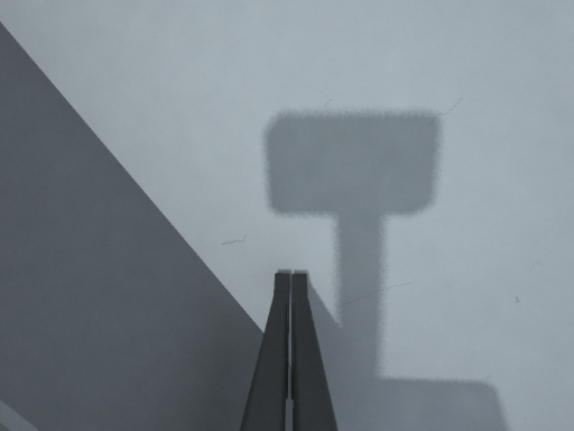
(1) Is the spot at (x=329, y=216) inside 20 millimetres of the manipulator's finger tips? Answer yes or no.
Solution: no
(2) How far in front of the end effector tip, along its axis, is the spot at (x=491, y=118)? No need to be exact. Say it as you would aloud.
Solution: nine millimetres
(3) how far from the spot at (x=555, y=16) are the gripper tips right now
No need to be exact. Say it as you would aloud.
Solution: one hundred twenty-four millimetres
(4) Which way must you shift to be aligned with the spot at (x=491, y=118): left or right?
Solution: right
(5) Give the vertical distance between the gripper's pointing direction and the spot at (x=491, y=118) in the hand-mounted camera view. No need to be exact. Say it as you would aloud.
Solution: sixty-six millimetres up
